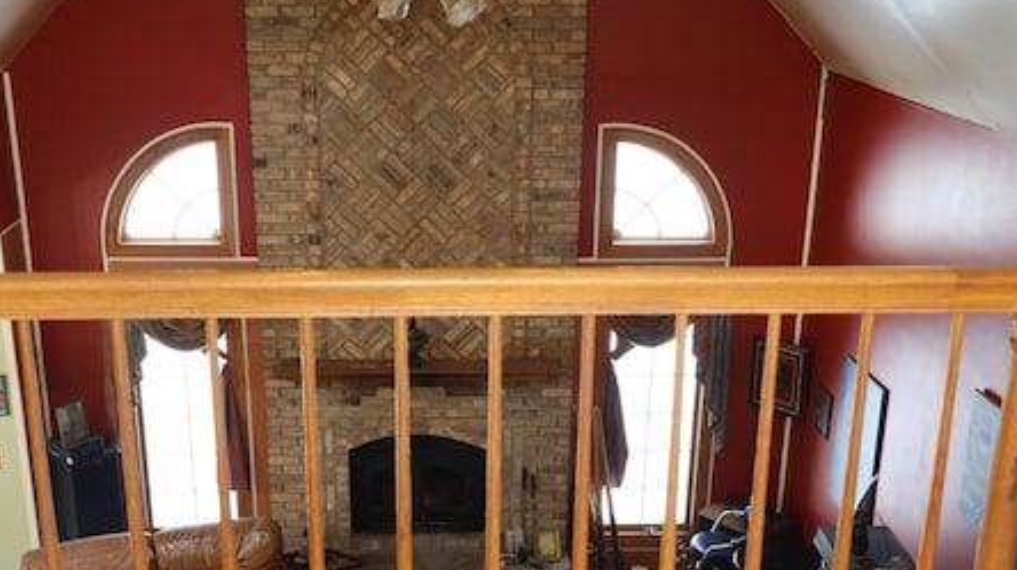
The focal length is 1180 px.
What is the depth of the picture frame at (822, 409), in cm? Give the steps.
Edge pixels: (825, 387), (821, 437)
True size ~ 32.2 cm
Size in pixels = sqrt((825 - 821)**2 + (437 - 387)**2) = 50 px
Distance = focal length * true size / size in pixels = 1180 * 32.2 / 50 = 759.9 cm
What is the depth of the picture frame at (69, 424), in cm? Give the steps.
Edge pixels: (66, 403), (75, 446)
True size ~ 29.9 cm
Size in pixels = sqrt((75 - 66)**2 + (446 - 403)**2) = 44 px
Distance = focal length * true size / size in pixels = 1180 * 29.9 / 44 = 801.9 cm
